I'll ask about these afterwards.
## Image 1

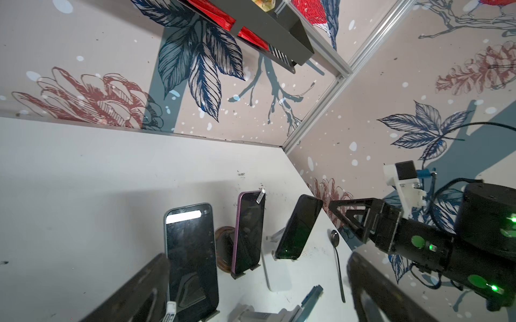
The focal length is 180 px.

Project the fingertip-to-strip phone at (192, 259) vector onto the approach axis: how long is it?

Roughly 0.11 metres ahead of the tips.

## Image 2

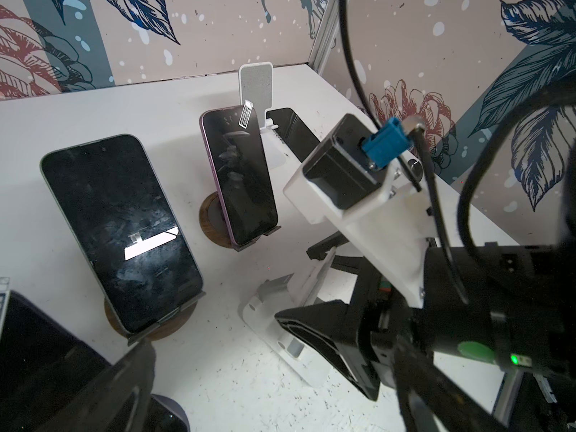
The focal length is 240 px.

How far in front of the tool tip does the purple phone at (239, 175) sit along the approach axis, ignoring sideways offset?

That'd be 0.21 metres.

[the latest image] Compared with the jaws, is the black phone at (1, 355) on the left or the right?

Left, no doubt.

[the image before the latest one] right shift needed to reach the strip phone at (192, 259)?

no

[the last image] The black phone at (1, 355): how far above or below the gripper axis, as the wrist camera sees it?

Approximately 0.01 metres down.

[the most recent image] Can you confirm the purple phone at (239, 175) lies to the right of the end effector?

no

